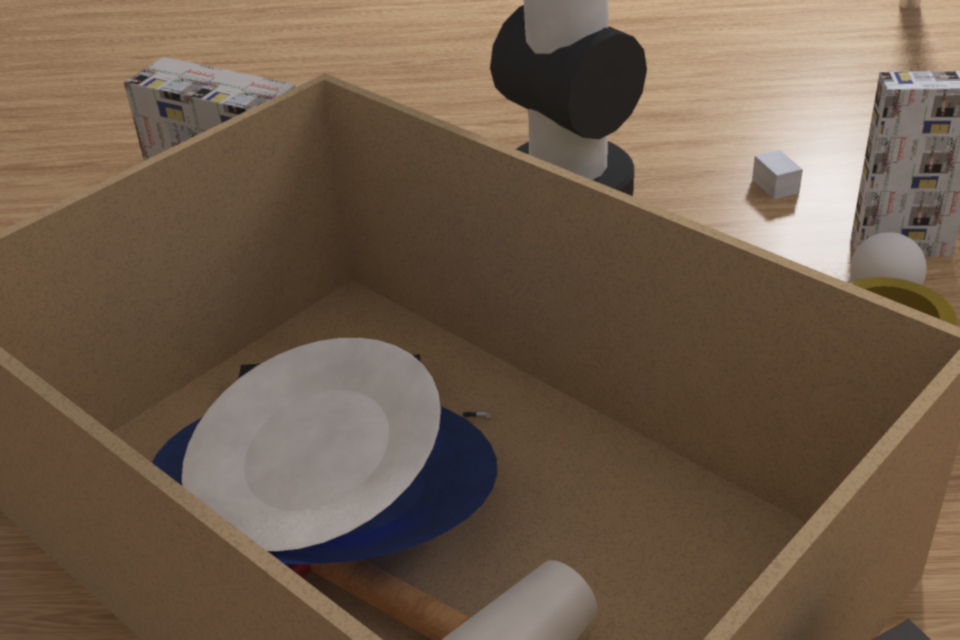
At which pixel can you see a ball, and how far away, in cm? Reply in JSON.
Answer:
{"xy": [888, 258], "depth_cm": 105.5}

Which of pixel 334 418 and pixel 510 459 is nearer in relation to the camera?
pixel 334 418

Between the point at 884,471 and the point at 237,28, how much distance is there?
1.267 m

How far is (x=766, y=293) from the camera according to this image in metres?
0.802

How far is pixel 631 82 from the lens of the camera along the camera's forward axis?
3.843 ft

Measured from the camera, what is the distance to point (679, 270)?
2.782ft

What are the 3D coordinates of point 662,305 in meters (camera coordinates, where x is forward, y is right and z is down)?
(0.878, 0.136, -0.011)

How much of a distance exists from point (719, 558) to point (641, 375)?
0.512 ft

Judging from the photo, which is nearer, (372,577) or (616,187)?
(372,577)

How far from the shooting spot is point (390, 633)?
2.708 ft

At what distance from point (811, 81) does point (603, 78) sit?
0.433m

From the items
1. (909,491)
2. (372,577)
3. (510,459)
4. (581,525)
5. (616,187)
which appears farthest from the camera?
(616,187)

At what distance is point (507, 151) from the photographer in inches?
36.09

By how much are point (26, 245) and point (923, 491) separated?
0.649m

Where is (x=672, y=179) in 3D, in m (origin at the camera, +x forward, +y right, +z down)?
(1.290, 0.211, -0.154)

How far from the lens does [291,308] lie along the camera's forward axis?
1.114 metres

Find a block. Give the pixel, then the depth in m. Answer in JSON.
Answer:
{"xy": [777, 174], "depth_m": 1.231}

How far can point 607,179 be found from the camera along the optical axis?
4.034 feet

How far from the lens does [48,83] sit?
5.097ft
